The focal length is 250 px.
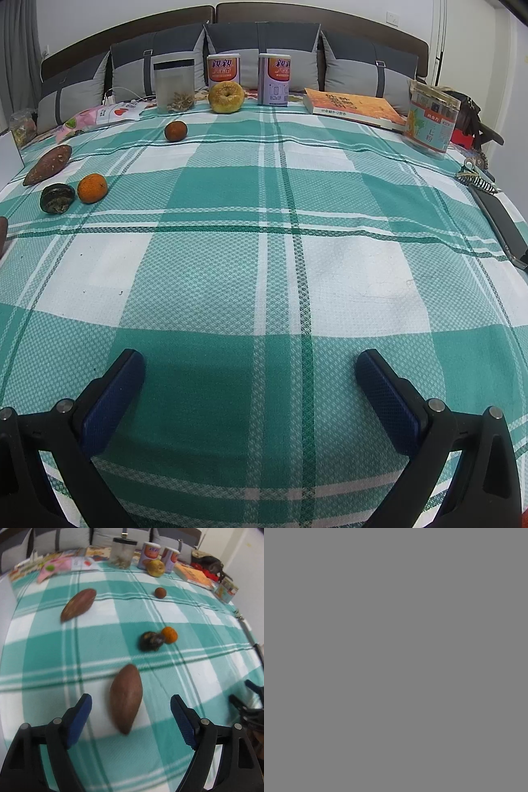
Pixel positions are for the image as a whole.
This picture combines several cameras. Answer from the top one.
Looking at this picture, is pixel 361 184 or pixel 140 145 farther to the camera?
pixel 140 145

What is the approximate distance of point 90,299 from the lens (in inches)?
4.90

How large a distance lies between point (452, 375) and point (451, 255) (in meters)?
0.107

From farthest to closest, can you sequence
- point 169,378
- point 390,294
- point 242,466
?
point 390,294
point 169,378
point 242,466

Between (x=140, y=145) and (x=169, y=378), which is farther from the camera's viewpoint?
(x=140, y=145)

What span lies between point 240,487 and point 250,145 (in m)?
0.311

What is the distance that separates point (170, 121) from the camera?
0.374 m

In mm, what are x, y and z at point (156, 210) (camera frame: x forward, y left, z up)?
(184, 85, 44)

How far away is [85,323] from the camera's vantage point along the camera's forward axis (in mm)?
114

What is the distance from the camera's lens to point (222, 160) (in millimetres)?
248

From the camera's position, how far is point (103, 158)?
0.887ft

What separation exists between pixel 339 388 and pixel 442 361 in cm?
6.8

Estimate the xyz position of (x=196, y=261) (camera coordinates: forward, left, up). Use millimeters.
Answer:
(149, 41, 2)

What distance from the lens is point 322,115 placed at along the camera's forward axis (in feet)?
1.336

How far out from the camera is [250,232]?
0.169m

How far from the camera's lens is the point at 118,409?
0.230 ft

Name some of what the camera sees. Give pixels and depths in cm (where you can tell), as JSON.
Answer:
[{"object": "green-and-white checked cloth", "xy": [245, 260], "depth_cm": 15.1}, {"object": "dark rotten fruit", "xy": [57, 198], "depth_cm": 17.5}, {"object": "small brownish-orange fruit", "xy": [175, 131], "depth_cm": 28.3}, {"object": "clear jar", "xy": [175, 85]}, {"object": "orange tangerine", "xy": [92, 188], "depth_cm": 18.6}, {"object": "yellow pear-like fruit", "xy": [226, 97], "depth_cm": 36.7}]

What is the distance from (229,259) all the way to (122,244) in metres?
0.079
